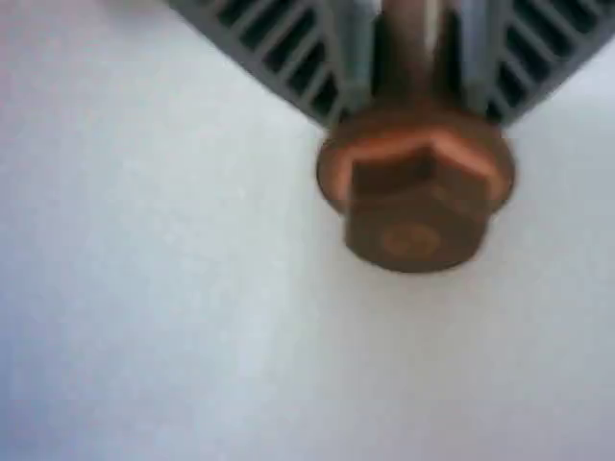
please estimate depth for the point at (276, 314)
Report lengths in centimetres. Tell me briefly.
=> Roughly 12.6 cm.
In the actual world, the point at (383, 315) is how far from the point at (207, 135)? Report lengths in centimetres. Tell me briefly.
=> Around 6.9 cm, point to point.
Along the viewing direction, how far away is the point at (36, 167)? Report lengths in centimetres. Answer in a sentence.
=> The camera is 10.3 cm from the point at (36, 167).
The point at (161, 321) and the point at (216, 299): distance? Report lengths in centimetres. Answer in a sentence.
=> It's about 1.9 cm.
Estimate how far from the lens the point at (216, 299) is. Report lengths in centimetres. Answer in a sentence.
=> It's about 12.4 cm away.
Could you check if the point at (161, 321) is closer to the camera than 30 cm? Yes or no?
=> yes
